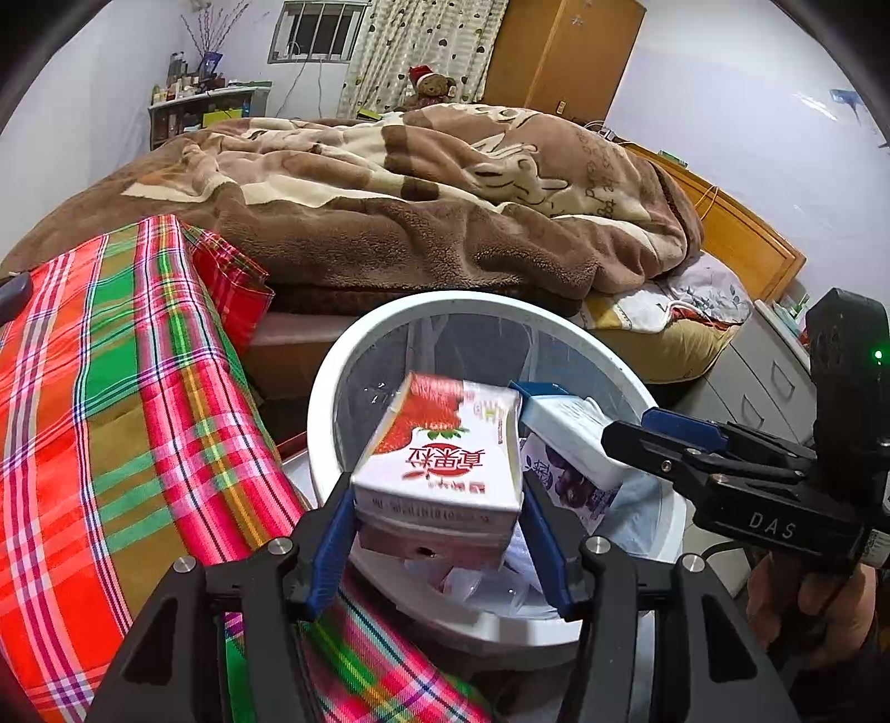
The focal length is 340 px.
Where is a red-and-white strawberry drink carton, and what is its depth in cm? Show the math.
Pixel: (437, 478)
Endpoints: (361, 457), (521, 484)
Size in the image = sqrt((521 - 361)^2 + (484 - 457)^2) = 162 px
Actual size: about 5.0 cm
Depth = focal length * actual size / size in the image = 340 * 5.0 / 162 = 10.5 cm
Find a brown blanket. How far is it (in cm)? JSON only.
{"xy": [378, 222], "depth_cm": 42.6}
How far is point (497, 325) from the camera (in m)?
0.275
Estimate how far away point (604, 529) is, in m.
0.206
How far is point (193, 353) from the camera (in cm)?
16.5
